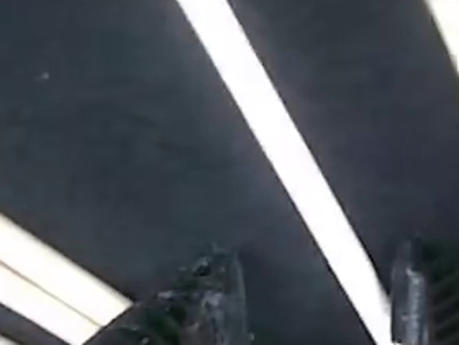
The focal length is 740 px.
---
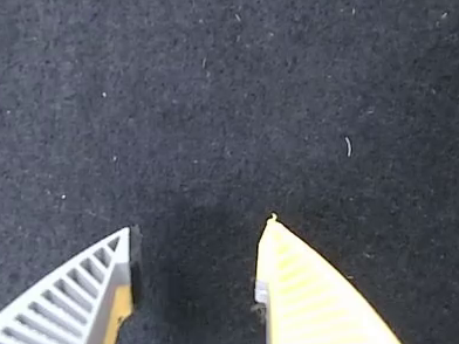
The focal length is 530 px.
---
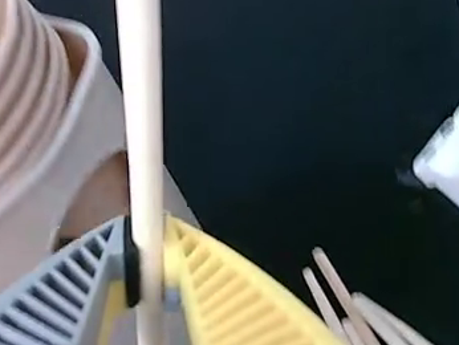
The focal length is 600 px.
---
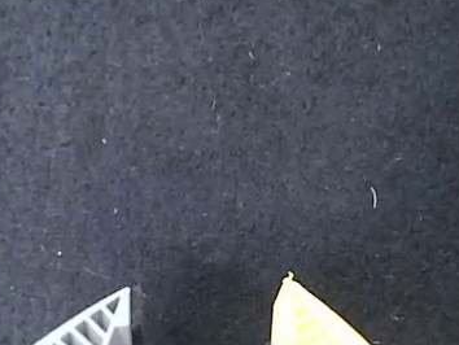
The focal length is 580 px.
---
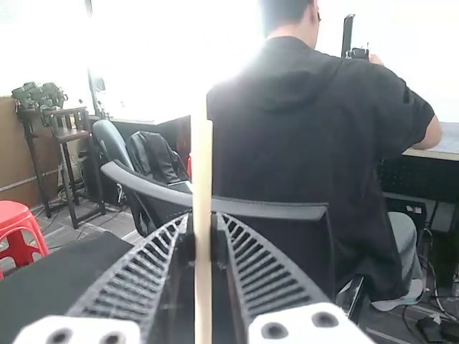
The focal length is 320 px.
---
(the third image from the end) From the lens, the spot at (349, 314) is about 279 mm away.
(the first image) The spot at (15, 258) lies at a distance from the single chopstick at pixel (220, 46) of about 51 mm.
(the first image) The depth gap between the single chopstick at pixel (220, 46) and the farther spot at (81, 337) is 29 mm.
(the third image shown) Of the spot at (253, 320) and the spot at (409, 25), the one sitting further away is the spot at (409, 25).
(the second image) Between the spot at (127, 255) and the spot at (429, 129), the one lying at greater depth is the spot at (429, 129).
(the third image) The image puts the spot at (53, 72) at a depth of 165 mm.
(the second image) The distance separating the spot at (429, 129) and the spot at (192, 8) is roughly 73 mm.
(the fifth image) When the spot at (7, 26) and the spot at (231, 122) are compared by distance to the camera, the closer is the spot at (231, 122).
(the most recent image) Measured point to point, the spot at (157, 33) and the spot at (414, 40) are 1656 mm apart.
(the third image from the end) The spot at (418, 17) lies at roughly 366 mm from the camera.
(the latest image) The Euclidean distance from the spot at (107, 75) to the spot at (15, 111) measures 817 mm.
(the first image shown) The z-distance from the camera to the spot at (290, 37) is 101 mm.
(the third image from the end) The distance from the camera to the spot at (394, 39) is 363 mm.
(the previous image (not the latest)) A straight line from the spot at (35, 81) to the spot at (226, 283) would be 72 mm long.
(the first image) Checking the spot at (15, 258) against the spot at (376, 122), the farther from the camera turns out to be the spot at (15, 258).
